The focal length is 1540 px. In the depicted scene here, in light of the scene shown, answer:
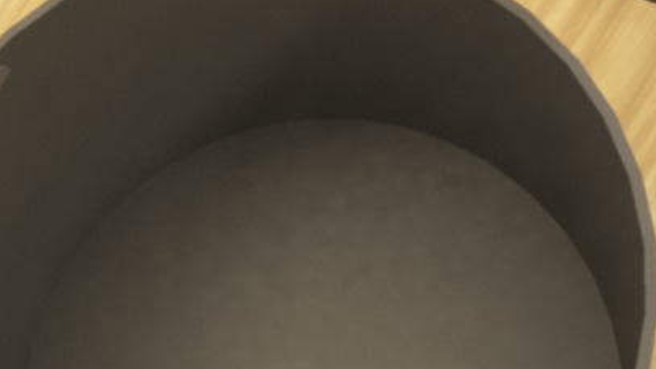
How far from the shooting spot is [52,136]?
18.14 inches

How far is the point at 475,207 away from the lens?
1.626 feet

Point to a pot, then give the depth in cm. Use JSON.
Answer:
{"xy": [227, 253], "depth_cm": 50.3}

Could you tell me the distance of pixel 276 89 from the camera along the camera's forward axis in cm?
49.6

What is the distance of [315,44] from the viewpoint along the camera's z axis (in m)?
0.469

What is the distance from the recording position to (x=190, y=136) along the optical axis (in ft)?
1.672
